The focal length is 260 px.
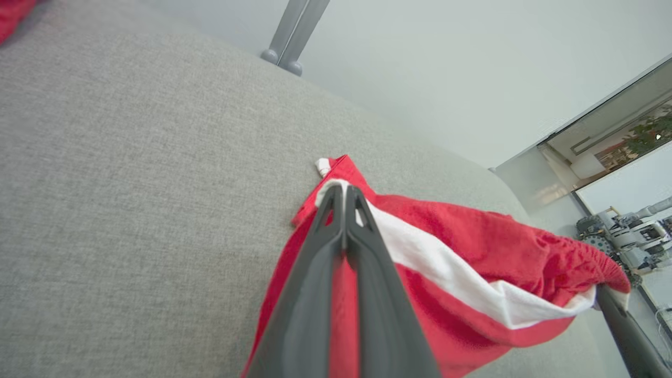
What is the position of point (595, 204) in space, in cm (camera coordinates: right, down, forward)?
(334.5, 30.1, 317.2)

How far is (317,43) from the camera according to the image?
0.613 m

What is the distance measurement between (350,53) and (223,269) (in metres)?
0.619

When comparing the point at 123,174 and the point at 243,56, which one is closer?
the point at 123,174

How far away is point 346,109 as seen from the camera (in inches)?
15.28

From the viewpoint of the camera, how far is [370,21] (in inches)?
23.02

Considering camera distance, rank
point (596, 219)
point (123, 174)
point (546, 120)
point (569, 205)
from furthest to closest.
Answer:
point (569, 205) > point (596, 219) > point (546, 120) > point (123, 174)

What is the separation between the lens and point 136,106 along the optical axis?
0.191 meters

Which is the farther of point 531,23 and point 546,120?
point 546,120

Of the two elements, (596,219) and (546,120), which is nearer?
(546,120)

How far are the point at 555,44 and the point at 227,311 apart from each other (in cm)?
95.9

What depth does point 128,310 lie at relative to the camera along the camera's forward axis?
129mm

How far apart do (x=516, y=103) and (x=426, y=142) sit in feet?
1.817

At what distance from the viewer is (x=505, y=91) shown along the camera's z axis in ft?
2.573

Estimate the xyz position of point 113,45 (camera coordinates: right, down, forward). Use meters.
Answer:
(-0.192, -0.117, 0.212)

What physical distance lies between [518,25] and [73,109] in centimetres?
85.4

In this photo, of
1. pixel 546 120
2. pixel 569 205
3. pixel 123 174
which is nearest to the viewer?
pixel 123 174

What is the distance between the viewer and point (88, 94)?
0.577 feet

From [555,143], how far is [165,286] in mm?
4998

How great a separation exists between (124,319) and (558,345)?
0.509 metres

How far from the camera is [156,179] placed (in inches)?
6.70

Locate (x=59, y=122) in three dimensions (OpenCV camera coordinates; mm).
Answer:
(-177, -37, 155)

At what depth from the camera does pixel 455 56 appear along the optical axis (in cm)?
67.7
